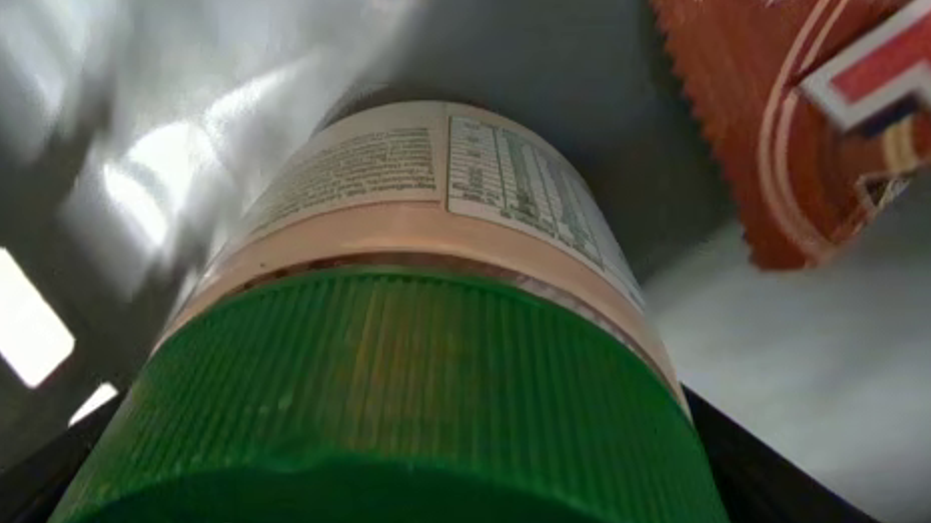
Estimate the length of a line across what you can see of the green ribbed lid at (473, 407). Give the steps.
Actual span ~ 5.9 cm
Opposite edges: (123, 406), (678, 408)
Span in pixels = sqrt((678 - 123)**2 + (408 - 406)**2) = 555 px
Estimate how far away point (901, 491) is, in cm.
13.1
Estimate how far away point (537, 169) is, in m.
0.104
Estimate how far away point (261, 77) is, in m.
0.124
